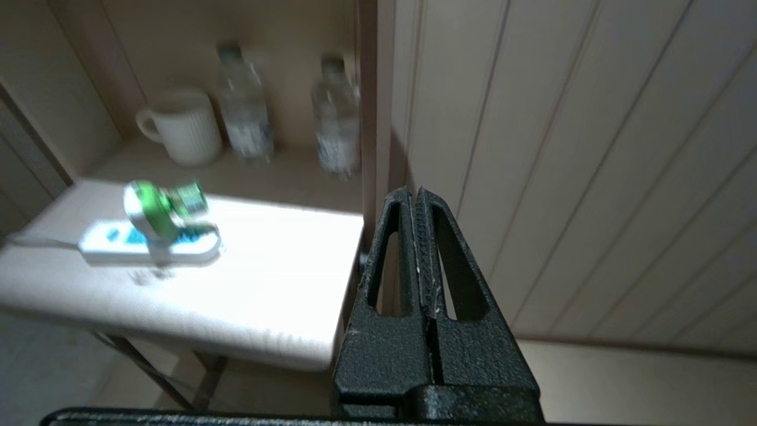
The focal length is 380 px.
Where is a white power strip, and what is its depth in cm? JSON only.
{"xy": [111, 243], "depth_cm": 47.5}
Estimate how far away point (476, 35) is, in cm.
51.8
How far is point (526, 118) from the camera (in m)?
0.598
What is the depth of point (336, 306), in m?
0.431
